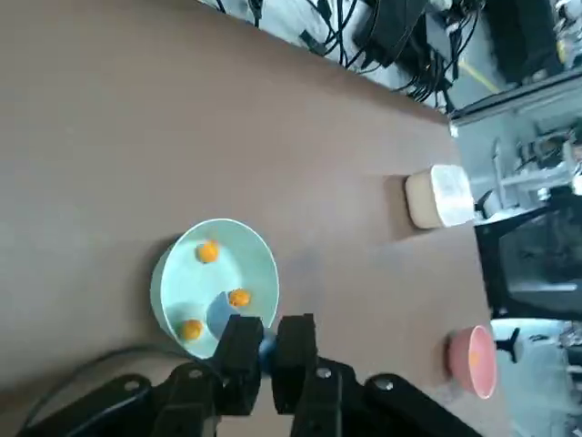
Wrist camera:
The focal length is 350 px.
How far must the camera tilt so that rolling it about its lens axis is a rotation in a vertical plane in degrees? 42
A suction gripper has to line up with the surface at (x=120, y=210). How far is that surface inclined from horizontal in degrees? 0
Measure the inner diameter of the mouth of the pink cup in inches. 5.0
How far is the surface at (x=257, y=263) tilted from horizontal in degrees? 73
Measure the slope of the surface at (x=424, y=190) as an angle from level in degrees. 81
